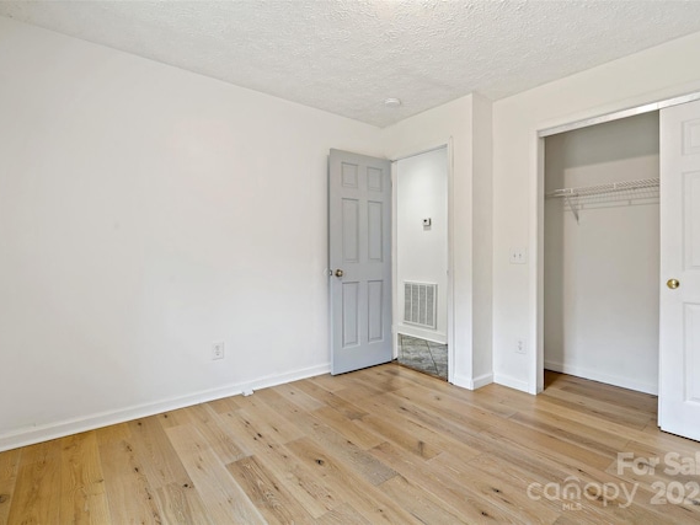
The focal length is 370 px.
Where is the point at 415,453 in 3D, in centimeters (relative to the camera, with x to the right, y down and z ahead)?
(37, 109, 214)

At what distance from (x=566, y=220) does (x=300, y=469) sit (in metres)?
3.11

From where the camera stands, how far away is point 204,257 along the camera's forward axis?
285cm

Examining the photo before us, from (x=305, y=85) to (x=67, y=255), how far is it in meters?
2.06

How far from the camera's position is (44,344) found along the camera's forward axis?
2.27m

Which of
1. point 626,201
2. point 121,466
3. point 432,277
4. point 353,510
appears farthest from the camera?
point 432,277

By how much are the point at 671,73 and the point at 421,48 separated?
155 centimetres

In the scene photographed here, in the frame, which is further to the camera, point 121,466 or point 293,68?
point 293,68

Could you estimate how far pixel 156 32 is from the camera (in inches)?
89.8

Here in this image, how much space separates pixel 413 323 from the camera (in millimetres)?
5103

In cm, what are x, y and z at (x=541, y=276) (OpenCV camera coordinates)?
(156, 11, 303)

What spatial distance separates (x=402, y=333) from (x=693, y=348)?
3.27 meters

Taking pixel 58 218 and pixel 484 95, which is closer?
pixel 58 218

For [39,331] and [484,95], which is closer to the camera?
[39,331]

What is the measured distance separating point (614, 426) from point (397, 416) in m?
1.40

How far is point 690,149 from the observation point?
7.41ft

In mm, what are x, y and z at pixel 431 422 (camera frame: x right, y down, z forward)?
(550, 1080, 2526)

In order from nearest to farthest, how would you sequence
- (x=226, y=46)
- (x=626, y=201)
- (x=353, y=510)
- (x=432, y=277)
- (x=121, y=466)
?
1. (x=353, y=510)
2. (x=121, y=466)
3. (x=226, y=46)
4. (x=626, y=201)
5. (x=432, y=277)

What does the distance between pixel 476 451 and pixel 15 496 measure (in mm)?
2332

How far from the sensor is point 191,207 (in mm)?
2786

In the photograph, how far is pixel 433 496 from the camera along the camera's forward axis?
5.76 feet

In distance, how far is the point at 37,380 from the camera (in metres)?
2.25

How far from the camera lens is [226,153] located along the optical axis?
116 inches
